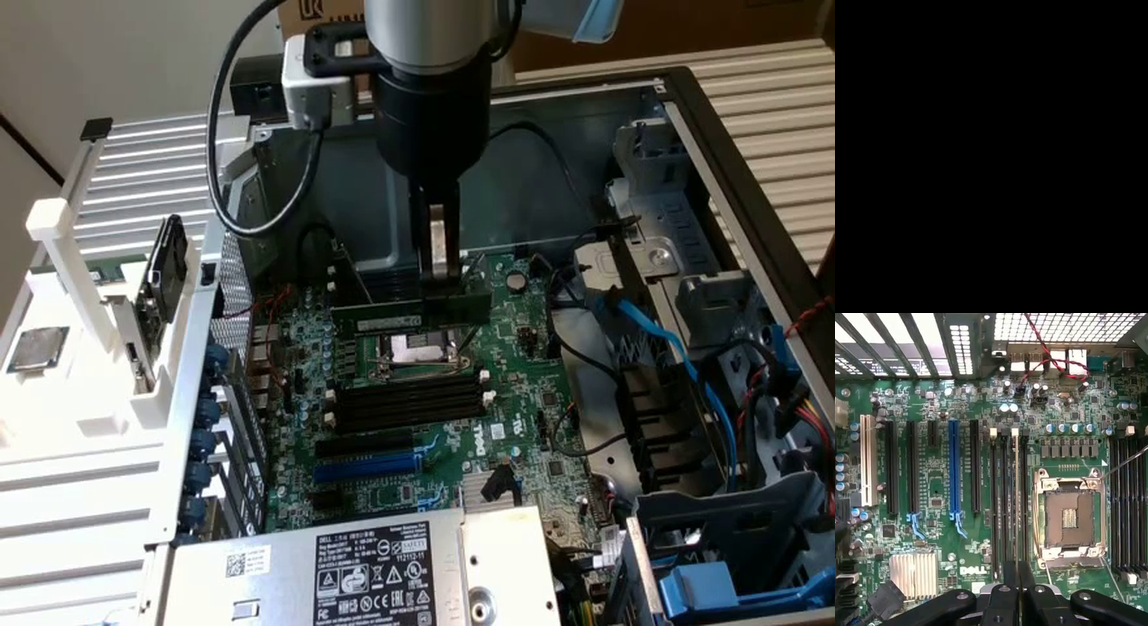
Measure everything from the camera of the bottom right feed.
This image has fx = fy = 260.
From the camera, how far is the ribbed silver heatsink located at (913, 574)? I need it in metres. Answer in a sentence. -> The camera is separated from the ribbed silver heatsink located at (913, 574) by 0.252 metres.
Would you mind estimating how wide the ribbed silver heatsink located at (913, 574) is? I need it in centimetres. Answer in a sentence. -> From the image, the width of the ribbed silver heatsink located at (913, 574) is estimated at 4.5 centimetres.
